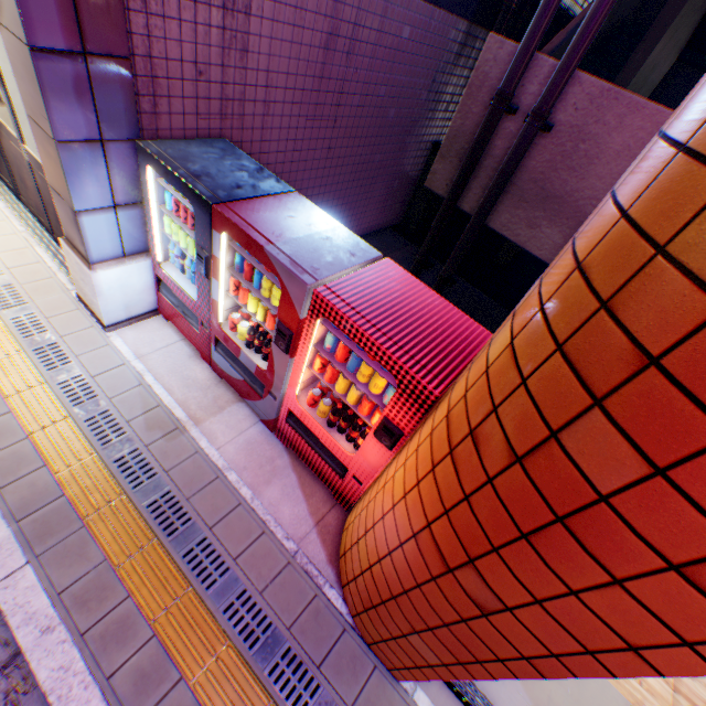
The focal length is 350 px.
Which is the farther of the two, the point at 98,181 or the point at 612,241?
the point at 98,181

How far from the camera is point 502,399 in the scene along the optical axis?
1.45 metres

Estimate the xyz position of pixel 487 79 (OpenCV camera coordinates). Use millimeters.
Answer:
(1867, -3804, 4918)

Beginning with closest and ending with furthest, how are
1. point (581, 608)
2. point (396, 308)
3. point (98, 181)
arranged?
point (581, 608)
point (396, 308)
point (98, 181)

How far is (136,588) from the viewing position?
2.72 m

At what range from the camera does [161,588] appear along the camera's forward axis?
2.77 meters

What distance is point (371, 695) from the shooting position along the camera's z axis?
271 cm

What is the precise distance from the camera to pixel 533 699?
2992mm

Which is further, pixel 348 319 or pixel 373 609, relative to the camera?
pixel 373 609

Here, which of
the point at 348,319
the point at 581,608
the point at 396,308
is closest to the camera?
the point at 581,608

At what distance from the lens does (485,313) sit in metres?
6.88

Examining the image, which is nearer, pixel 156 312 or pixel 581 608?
pixel 581 608

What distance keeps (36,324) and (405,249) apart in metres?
6.27

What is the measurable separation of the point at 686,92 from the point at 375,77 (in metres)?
8.52

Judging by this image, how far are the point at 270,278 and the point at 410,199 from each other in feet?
19.9

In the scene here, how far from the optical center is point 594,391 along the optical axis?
1.08m

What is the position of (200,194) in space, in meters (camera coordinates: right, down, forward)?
(-1.22, -1.27, 2.83)

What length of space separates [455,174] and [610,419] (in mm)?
5680

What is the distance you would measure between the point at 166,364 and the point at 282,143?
3103mm

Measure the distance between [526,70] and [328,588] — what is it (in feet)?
21.1

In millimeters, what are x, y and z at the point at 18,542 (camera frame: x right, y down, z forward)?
(-2566, 1450, 2705)

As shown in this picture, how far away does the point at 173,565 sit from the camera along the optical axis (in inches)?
113

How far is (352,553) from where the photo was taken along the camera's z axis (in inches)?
115
